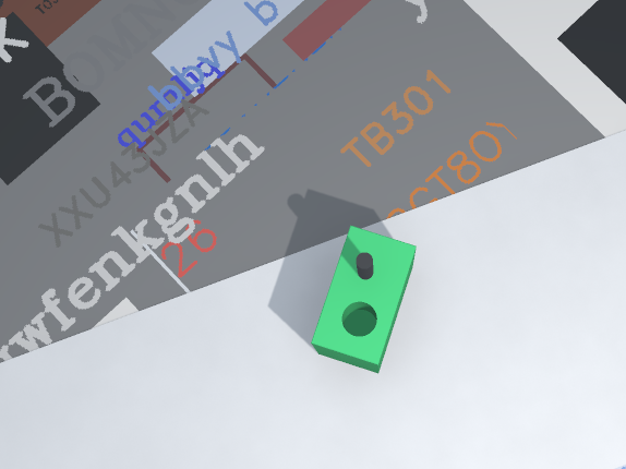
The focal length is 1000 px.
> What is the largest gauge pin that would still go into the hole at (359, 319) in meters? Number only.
0.021
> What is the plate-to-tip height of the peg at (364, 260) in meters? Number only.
0.037
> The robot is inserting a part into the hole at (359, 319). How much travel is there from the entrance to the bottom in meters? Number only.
0.035
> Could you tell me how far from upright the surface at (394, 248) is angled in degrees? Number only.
90
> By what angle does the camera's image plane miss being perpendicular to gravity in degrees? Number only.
12
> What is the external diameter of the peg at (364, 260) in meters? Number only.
0.010
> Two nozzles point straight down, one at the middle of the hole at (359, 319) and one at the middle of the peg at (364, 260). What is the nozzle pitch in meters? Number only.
0.028
